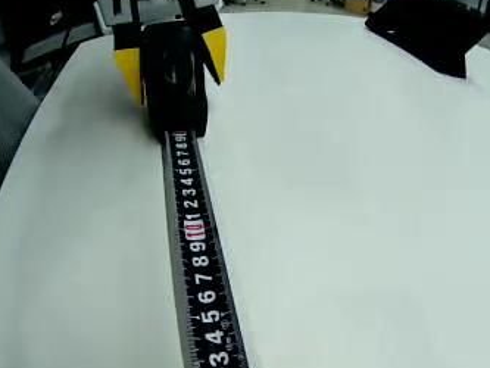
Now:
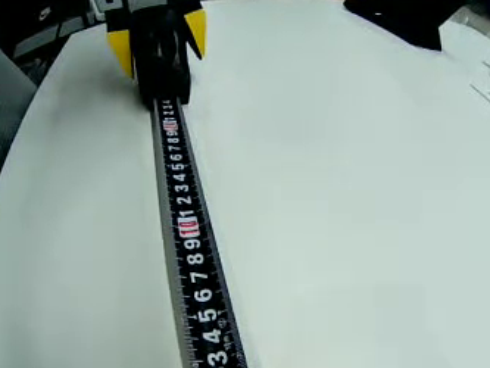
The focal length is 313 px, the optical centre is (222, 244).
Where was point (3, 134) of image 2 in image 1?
[3, 152]
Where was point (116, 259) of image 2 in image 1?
[120, 321]
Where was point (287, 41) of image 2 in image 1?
[309, 63]
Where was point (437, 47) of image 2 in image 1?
[462, 75]
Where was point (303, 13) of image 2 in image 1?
[324, 32]
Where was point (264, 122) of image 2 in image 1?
[287, 160]
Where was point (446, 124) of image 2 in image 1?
[474, 164]
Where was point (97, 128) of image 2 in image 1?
[102, 155]
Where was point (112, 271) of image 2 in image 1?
[115, 334]
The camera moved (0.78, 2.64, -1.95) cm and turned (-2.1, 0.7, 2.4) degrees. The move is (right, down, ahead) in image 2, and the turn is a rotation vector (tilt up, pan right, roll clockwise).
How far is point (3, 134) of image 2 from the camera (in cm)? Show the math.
In image 1: (3, 152)
Lens distortion: too large to triangulate
Estimated depth ≈ 26.8 cm
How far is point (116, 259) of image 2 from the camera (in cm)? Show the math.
In image 1: (120, 321)
Lens distortion: too large to triangulate
Estimated depth ≈ 16.7 cm
